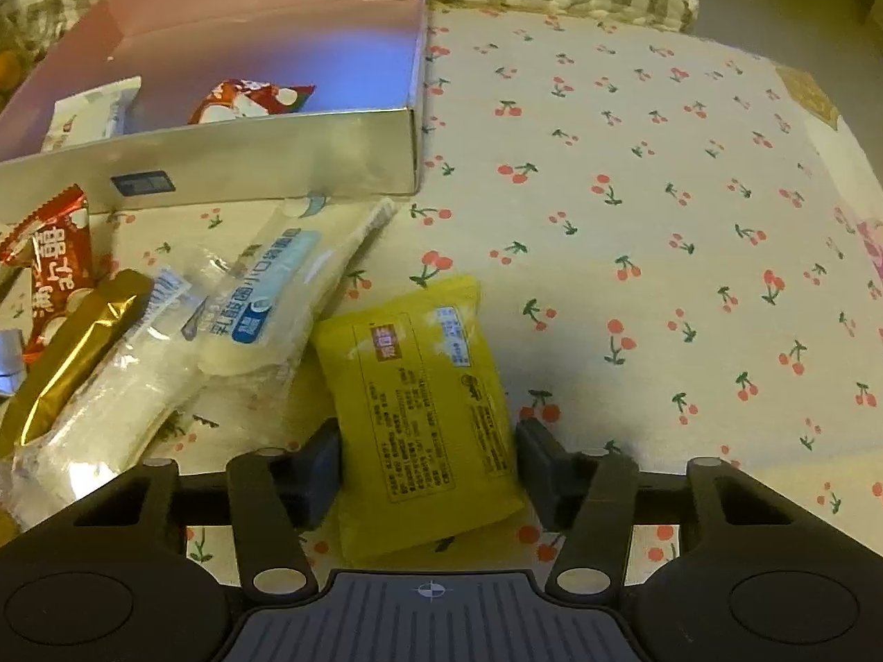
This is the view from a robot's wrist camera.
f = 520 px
Q: Can you estimate how far the yellow packet at <429, 456> is from the red candy packet at <63, 281>? Report lengths in cm. Format: JSON
A: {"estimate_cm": 17}
Q: How big is the yellow packet at <429, 456> along its longest side? Report lengths in cm. Format: JSON
A: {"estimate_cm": 7}
Q: Let me know the depth of the yellow packet at <429, 456>. Report lengths in cm. Format: JSON
A: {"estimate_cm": 13}
Q: Need the closer of the box at <333, 18> and the red candy packet at <63, 281> to the camera. Format: JSON
A: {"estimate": "red candy packet"}
